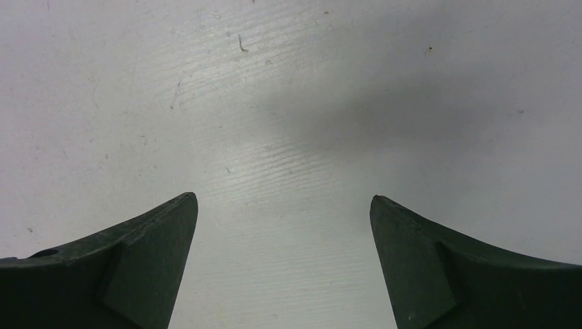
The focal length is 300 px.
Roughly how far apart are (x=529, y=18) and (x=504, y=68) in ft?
0.087

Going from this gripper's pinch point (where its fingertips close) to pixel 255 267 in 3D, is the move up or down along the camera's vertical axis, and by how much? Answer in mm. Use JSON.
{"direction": "down", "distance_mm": 65}

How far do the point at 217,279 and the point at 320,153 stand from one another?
139 millimetres

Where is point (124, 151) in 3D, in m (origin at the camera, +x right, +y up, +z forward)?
(-0.120, 0.009, 0.217)

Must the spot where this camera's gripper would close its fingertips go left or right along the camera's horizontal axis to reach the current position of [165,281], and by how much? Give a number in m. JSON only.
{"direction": "left", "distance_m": 0.043}

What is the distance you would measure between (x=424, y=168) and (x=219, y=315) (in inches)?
8.28

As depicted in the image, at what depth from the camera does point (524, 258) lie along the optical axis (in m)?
0.073

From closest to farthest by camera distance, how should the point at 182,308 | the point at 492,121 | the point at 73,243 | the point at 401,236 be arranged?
the point at 73,243, the point at 401,236, the point at 492,121, the point at 182,308

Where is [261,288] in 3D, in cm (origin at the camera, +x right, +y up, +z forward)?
(-2.2, -10.3, 24.5)

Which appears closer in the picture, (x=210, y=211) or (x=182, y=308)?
(x=210, y=211)

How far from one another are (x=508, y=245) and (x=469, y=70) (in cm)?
12.6

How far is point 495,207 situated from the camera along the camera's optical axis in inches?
7.79

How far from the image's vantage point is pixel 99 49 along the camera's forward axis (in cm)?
19.3

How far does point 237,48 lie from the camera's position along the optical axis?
0.183 metres

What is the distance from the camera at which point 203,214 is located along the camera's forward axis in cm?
22.7

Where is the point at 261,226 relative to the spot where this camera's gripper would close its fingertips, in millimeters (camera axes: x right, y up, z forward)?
(-17, -29, 75)

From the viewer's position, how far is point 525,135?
180 millimetres

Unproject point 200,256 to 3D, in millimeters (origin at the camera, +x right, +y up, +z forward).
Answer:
(-72, -75, 242)

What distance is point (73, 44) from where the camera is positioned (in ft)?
0.635

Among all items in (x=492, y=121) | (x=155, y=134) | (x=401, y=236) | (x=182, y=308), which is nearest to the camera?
(x=401, y=236)

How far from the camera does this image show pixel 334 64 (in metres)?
0.180

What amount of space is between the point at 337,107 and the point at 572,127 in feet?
0.459

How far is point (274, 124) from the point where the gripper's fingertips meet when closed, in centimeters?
6.5

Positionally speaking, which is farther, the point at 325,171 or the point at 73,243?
the point at 325,171

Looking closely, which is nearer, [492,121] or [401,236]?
[401,236]

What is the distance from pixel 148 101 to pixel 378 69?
0.497 feet

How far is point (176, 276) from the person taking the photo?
0.122 m
